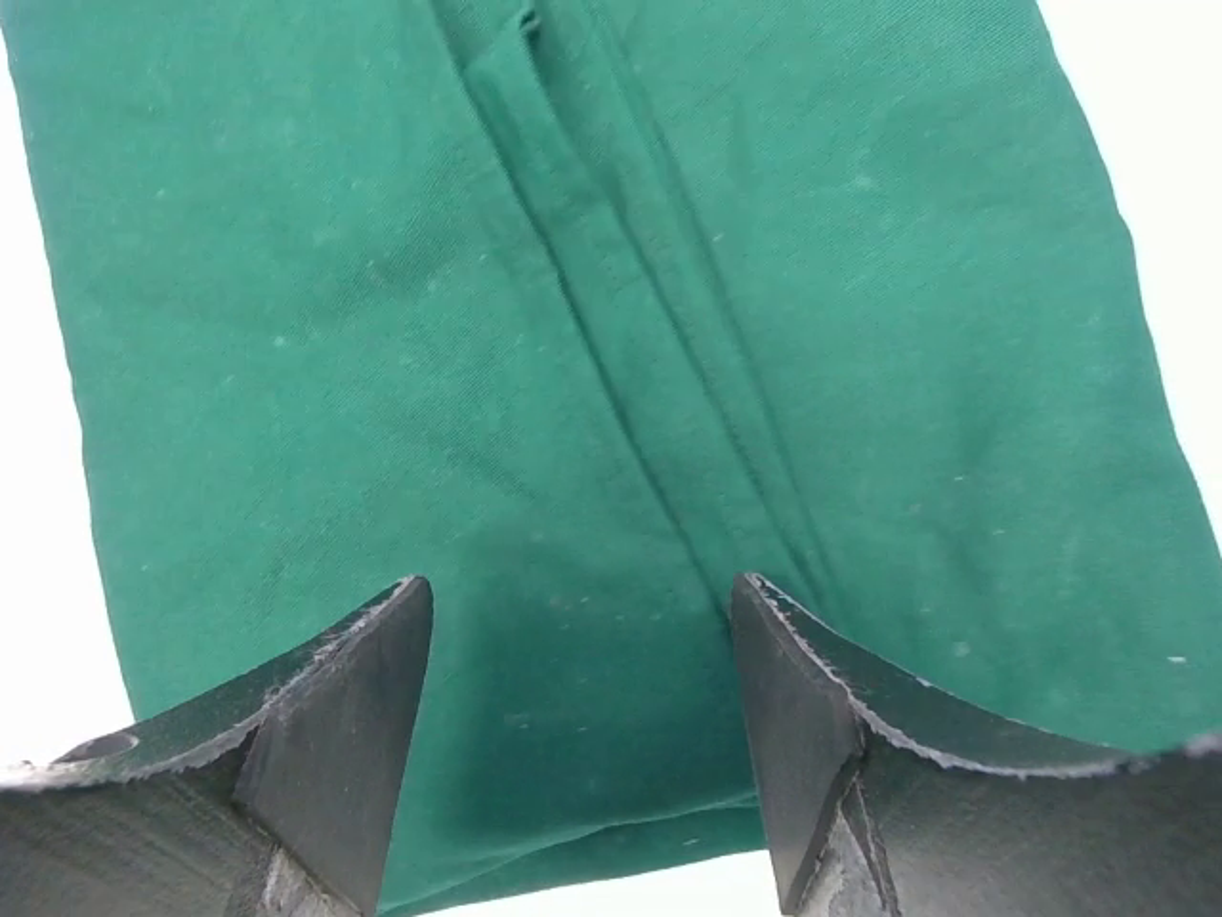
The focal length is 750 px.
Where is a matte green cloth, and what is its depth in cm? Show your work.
Position in the image: (569, 310)
Edges: (88, 478), (1137, 288)
Size in the image = sqrt((1137 - 88)^2 + (478 - 288)^2) = 1066 px
Real size ≈ 24.0 cm
Distance = focal length * real size / size in the image = 750 * 24.0 / 1066 = 16.9 cm
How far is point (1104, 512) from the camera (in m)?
0.142
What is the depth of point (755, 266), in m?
0.163
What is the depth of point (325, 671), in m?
0.094
